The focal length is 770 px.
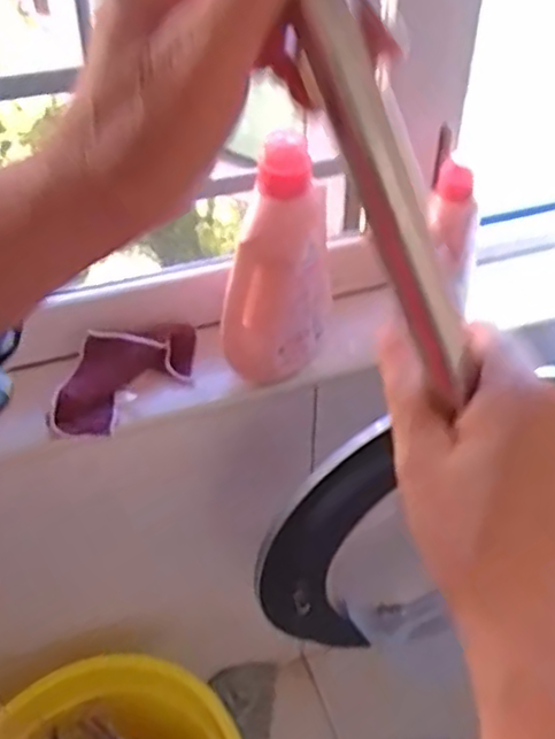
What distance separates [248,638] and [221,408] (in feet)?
1.93

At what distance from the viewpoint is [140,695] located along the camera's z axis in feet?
3.45

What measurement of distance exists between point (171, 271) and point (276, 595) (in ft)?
1.33

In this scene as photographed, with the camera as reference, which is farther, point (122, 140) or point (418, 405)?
point (418, 405)

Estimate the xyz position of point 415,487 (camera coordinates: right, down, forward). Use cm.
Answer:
(4.9, 4.1, 28.3)

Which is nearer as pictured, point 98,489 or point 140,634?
point 98,489

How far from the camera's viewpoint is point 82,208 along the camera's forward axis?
0.794ft

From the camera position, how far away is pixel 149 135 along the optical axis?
22.0cm

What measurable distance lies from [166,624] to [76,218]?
1073 millimetres

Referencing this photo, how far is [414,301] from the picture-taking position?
0.958 ft

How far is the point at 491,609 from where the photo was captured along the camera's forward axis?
0.853 ft

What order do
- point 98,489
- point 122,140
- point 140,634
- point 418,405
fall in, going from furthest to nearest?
point 140,634
point 98,489
point 418,405
point 122,140

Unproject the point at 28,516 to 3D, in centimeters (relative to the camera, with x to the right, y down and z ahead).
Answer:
(-30.3, 17.5, 96.6)

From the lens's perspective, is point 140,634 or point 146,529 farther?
point 140,634

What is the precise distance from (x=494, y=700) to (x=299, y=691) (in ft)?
3.92

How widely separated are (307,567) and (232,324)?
0.29 m

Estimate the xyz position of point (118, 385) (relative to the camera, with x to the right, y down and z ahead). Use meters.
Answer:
(-0.193, 0.017, 0.943)

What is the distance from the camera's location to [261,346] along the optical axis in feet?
2.95

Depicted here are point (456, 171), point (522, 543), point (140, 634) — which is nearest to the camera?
point (522, 543)

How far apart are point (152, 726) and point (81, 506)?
0.984ft

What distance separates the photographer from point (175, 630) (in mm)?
1241

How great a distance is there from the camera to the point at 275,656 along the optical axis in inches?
54.52

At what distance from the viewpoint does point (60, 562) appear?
1.06m
